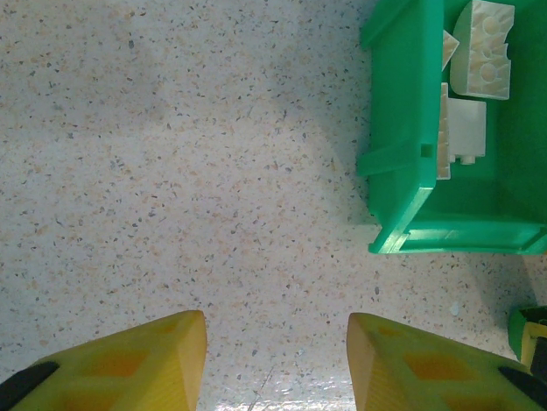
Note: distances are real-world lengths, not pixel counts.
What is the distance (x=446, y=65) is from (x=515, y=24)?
5.4 centimetres

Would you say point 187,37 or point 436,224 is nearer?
point 436,224

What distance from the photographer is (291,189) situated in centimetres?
23.1

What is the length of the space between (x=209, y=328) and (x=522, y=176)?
0.768 feet

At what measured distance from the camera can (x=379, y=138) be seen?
223 millimetres

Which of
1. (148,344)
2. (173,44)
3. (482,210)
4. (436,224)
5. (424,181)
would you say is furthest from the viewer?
(482,210)

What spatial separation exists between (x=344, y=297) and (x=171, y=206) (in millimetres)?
132

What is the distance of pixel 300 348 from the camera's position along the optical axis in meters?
0.231

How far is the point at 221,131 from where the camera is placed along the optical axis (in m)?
0.224

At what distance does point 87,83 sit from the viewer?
0.211 meters

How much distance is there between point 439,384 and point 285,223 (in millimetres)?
175

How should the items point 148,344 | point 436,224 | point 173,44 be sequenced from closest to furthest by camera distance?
1. point 148,344
2. point 436,224
3. point 173,44

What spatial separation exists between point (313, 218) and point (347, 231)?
0.086 ft

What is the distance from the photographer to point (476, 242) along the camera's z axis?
212mm

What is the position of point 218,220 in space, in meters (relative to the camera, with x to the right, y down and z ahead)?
(-0.036, 0.010, 0.223)

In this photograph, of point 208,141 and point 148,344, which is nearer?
point 148,344

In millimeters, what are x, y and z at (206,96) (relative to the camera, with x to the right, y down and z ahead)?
(-44, -71, 223)

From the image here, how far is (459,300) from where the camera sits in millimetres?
251

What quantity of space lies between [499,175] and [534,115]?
0.149 ft

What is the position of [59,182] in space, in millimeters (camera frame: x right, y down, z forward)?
(-133, -14, 208)

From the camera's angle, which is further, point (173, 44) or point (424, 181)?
point (173, 44)

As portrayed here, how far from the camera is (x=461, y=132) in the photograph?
0.233 meters

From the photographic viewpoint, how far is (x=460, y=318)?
0.250 metres
